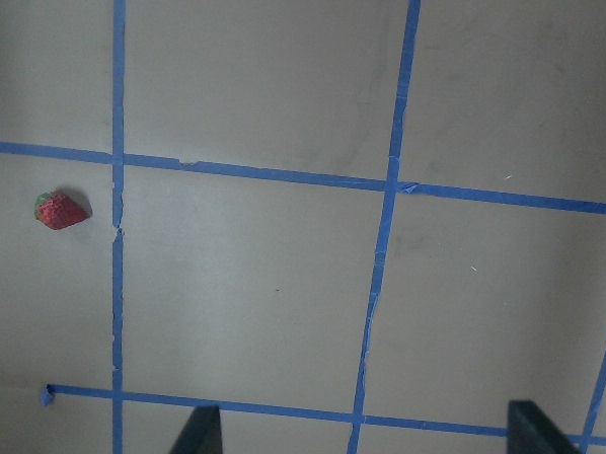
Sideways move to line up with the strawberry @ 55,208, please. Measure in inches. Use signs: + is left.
+9.6
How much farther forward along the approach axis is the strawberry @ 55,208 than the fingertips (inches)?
9.6
